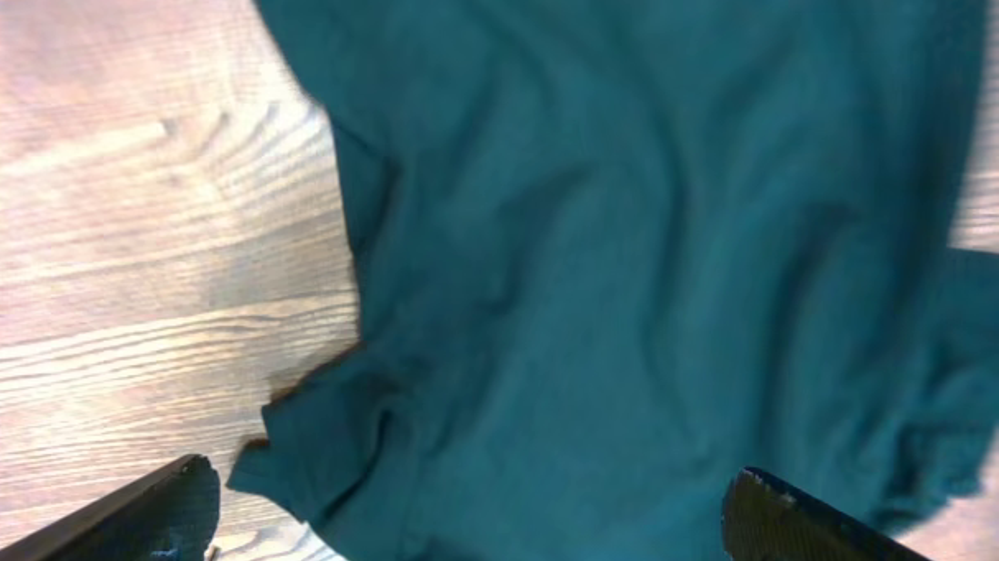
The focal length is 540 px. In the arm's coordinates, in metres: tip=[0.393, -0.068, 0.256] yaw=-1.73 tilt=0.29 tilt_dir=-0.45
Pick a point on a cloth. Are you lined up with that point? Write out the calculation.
Cloth: pixel (675, 303)
Going straight down, the gripper lands at: (439, 275)
Error right in the picture ≈ 0.164 m
Error up in the picture ≈ -0.019 m
Picture right, in the arm's axes = (cos(yaw), sin(yaw)) = (cos(-1.73), sin(-1.73)) = (-0.159, -0.987)
Picture up, in the arm's axes = (-sin(yaw), cos(yaw)) = (0.987, -0.159)
Move = error right × picture right + error up × picture up = 0.164 × (-0.159, -0.987) + (-0.019) × (0.987, -0.159) = (-0.045, -0.159) m
New position = tip + move = (0.393, -0.068) + (-0.045, -0.159) = (0.348, -0.227) m
Length of the move = √((-0.045)² + (-0.159)²) = 0.165 m
Lined up (within 0.02 m)? 0.165 ≥ 0.02, so no
